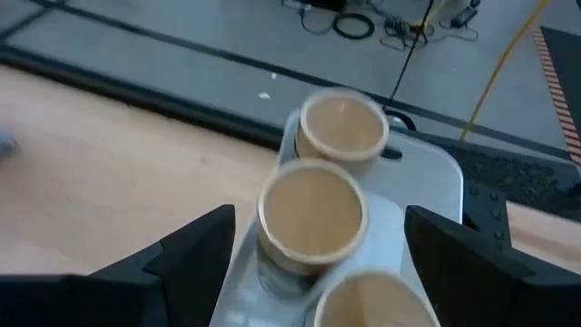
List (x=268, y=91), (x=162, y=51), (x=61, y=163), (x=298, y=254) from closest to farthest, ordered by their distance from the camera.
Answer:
(x=298, y=254), (x=61, y=163), (x=268, y=91), (x=162, y=51)

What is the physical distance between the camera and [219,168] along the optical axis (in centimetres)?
29.4

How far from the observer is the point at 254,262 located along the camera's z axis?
238mm

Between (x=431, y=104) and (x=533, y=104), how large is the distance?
68.1 centimetres

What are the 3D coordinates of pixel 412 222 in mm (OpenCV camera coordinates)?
(41, 20, 100)

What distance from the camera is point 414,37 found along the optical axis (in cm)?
210.0

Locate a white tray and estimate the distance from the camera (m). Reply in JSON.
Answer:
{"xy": [436, 182], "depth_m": 0.235}

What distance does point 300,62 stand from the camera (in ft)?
5.873

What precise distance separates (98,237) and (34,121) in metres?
0.160

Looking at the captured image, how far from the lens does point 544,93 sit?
1873mm

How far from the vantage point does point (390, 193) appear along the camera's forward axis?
0.914 feet

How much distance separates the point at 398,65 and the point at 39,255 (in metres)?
2.005

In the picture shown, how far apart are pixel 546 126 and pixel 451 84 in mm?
573

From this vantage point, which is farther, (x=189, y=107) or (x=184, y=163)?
(x=189, y=107)

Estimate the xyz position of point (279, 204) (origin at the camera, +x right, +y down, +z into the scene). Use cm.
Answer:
(-0.7, 2.1, 15.6)

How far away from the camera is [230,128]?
0.312 metres

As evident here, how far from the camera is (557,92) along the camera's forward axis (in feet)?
6.225

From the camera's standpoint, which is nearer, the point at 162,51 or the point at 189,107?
the point at 189,107
